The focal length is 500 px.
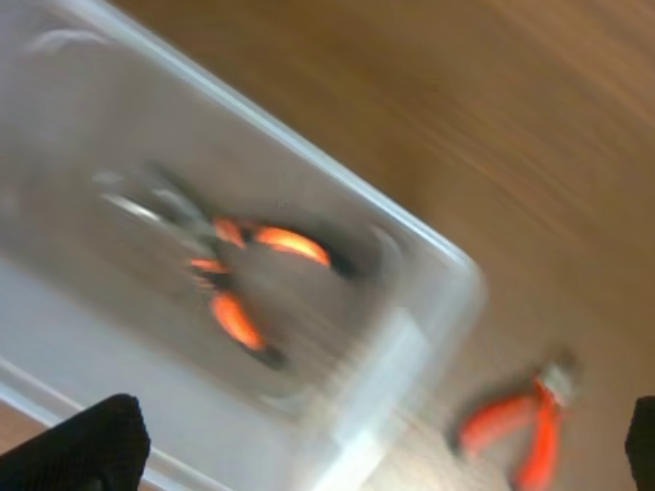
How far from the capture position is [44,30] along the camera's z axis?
34.0 cm

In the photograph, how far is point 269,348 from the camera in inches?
14.05

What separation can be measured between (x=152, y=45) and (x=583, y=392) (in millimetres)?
382

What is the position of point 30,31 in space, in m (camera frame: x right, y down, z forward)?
(-0.189, -0.138, 0.341)

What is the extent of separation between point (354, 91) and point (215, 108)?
9.2cm

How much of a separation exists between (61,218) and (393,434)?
273 millimetres

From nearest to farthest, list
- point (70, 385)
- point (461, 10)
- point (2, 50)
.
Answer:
1. point (461, 10)
2. point (2, 50)
3. point (70, 385)

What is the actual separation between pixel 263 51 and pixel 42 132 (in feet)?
0.506

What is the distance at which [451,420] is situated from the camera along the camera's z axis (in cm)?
35.5

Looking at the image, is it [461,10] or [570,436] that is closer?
[461,10]

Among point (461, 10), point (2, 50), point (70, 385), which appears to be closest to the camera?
point (461, 10)

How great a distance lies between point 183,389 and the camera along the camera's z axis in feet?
1.198

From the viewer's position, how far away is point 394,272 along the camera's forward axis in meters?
0.345

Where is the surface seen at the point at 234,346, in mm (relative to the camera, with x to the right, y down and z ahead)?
(-63, 70, 359)

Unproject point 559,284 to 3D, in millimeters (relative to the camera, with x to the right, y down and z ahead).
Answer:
(165, 28, 338)

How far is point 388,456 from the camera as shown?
1.187ft

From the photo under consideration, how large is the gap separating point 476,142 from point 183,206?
20.2 cm

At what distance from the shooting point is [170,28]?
33.5 cm

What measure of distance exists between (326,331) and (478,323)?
10.7 cm

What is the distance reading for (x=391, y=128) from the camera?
1.094ft

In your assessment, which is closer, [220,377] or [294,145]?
[294,145]

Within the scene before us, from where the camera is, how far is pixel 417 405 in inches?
14.00
